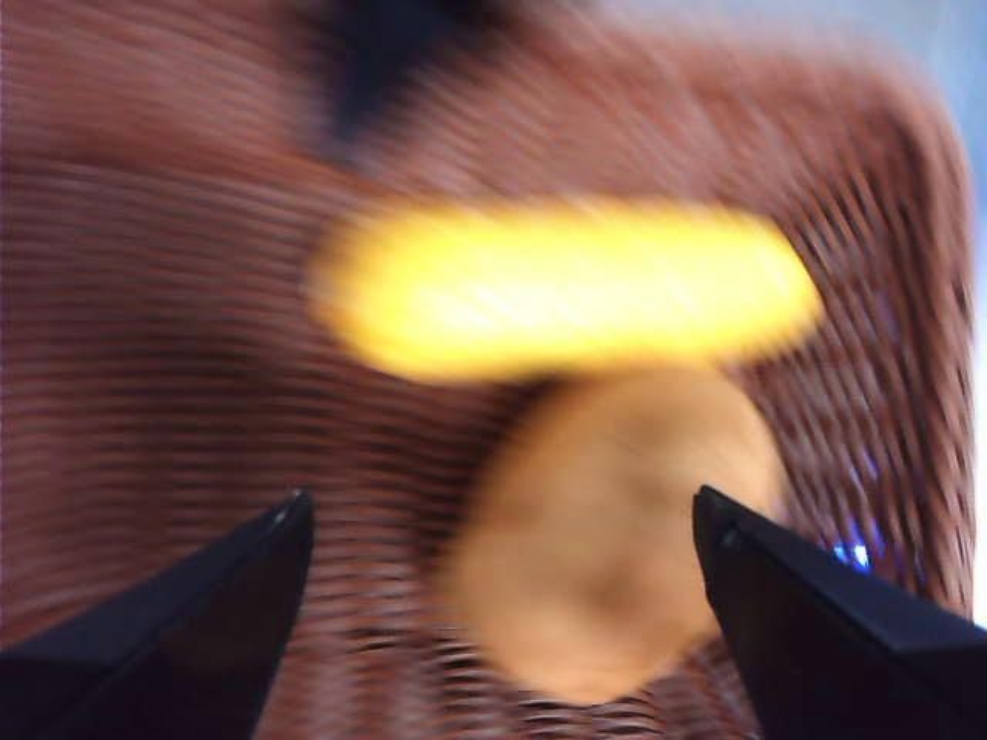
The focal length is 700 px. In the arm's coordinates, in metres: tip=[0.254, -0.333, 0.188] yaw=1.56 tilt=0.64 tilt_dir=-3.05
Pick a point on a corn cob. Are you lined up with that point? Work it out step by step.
Corn cob: pixel (562, 292)
Where the gripper would land if it went straight down: (518, 525)
Offset right in the image: about 0.012 m
Offset up in the image: about 0.054 m
Image right, in the arm's axes = (cos(yaw), sin(yaw)) = (cos(1.56), sin(1.56)) = (0.011, 1.000)
Image up, in the arm's axes = (-sin(yaw), cos(yaw)) = (-1.000, 0.011)
Move = offset right * image right + offset up * image up = 0.012 * (0.011, 1.000) + 0.054 * (-1.000, 0.011) = (-0.054, 0.013) m
New position = tip + move = (0.254, -0.333) + (-0.054, 0.013) = (0.200, -0.320) m
Distance to move = sqrt((-0.054)^2 + 0.013^2) = 0.056 m
Lined up (within 0.02 m)? 0.056 >= 0.02, so no
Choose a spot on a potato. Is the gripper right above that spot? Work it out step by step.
Potato: pixel (609, 532)
Where the gripper would land if it went straight down: (518, 525)
Offset right in the image: about 0.022 m
Offset up in the image: about -0.002 m
Image right, in the arm's axes = (cos(yaw), sin(yaw)) = (cos(1.56), sin(1.56)) = (0.011, 1.000)
Image up, in the arm's axes = (-sin(yaw), cos(yaw)) = (-1.000, 0.011)
Move = offset right * image right + offset up * image up = 0.022 * (0.011, 1.000) + (-0.002) * (-1.000, 0.011) = (0.002, 0.022) m
New position = tip + move = (0.254, -0.333) + (0.002, 0.022) = (0.256, -0.311) m
Distance to move = sqrt(0.002^2 + 0.022^2) = 0.022 m
Lined up (within 0.02 m)? 0.022 >= 0.02, so no
